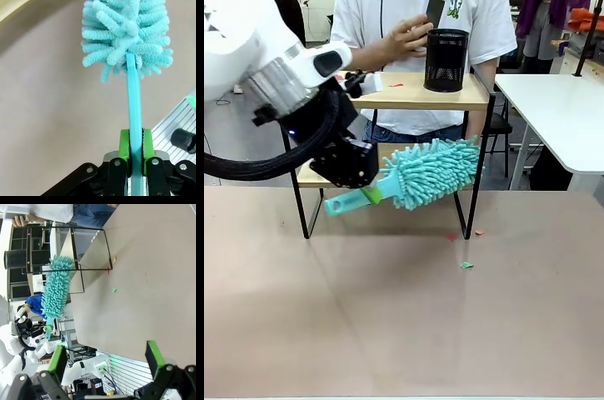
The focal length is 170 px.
* **distance from the shelf board at 5,7 to pixel 170,70 (centimetres):** 42.2
* **distance camera to the shelf board at 5,7 (centimetres):** 18.6
* **camera depth of pixel 170,70 (centimetres):** 44.5
* **farther target (pixel 192,55, pixel 177,110):** pixel 177,110
* **pixel 52,148 ↔ pixel 96,107 distance (centimetres):** 14.5
